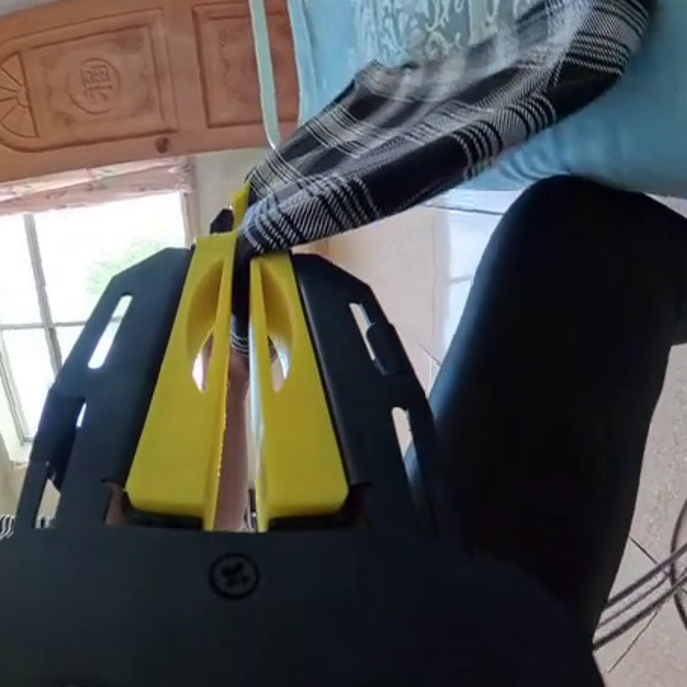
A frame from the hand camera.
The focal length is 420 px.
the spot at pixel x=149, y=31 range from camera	1.24 metres
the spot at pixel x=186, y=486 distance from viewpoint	0.06 metres
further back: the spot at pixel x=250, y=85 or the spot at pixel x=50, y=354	the spot at pixel x=50, y=354
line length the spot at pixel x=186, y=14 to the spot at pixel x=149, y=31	0.17 metres
